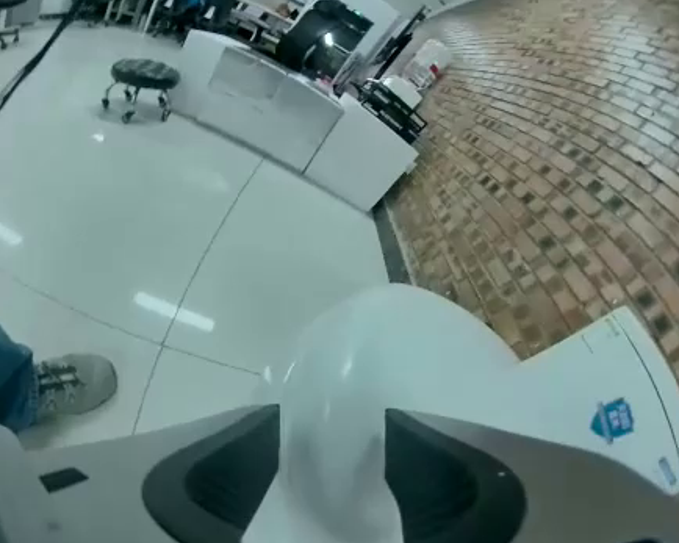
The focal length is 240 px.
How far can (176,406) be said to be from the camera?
1.188 ft

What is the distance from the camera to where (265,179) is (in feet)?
3.611

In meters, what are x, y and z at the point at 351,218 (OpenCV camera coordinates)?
(0.071, -0.321, 1.406)

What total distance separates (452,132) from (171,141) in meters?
1.493

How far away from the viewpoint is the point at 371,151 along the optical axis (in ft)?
4.251

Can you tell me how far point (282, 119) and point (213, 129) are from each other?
0.390 m

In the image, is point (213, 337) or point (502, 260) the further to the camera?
point (502, 260)

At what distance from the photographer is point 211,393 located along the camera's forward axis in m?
0.423

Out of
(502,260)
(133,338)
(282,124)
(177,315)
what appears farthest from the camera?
(282,124)

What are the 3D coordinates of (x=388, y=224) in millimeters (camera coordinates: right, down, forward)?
(300, -288, 1421)

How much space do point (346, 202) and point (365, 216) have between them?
0.507 feet

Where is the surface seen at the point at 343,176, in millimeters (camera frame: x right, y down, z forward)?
(26, -584, 1399)

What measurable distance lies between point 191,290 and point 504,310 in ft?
2.999

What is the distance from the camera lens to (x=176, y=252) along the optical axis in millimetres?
580

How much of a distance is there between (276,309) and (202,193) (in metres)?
0.530

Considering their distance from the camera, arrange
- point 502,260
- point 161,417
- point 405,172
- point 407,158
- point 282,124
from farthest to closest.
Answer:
1. point 405,172
2. point 407,158
3. point 282,124
4. point 502,260
5. point 161,417

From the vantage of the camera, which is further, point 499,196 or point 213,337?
point 499,196

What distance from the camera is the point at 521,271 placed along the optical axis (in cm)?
65.2

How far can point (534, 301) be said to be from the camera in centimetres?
58.3

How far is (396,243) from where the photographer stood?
1281mm

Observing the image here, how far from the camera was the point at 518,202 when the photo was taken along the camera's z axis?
74.5cm

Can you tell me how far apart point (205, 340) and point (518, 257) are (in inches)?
37.42

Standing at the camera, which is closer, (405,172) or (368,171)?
(368,171)
